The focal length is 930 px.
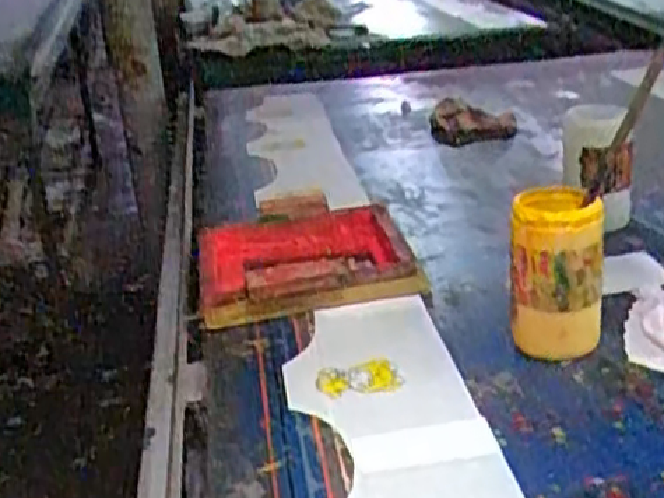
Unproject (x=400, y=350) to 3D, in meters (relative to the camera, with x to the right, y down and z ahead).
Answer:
(0.076, 0.112, 1.019)

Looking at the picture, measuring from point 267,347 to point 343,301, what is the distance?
11.5cm

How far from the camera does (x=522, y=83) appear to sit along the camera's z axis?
2.086 meters

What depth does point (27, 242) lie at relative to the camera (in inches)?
101.66

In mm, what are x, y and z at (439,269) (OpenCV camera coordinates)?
(147, 28, 1262)

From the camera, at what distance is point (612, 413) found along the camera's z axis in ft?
2.897

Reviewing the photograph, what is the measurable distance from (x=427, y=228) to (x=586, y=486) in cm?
63.8

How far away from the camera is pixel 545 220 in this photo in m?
0.920

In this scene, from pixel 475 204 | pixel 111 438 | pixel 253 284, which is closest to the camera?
pixel 253 284

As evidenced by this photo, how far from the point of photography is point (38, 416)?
2.252m

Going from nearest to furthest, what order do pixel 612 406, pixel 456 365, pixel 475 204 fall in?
pixel 612 406
pixel 456 365
pixel 475 204

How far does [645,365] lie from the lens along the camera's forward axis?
0.941m

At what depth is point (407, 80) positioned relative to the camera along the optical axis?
233.7 cm

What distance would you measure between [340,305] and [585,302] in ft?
1.008

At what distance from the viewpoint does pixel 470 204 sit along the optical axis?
4.811 feet

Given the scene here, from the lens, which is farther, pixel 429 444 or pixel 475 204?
pixel 475 204

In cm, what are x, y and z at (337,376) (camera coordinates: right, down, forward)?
(0.6, 13.4, 96.9)

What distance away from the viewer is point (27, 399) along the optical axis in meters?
2.294

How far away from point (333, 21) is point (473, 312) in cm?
175.0

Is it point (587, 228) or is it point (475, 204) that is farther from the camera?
point (475, 204)

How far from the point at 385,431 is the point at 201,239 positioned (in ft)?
1.515

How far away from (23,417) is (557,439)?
170.9cm
